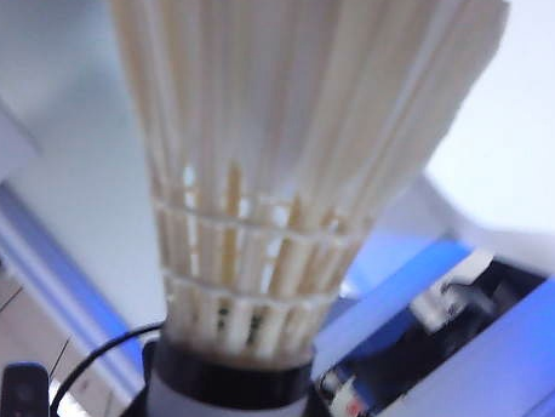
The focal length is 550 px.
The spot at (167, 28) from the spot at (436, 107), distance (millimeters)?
37

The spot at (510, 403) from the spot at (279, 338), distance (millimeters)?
770

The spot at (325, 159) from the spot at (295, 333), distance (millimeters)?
28

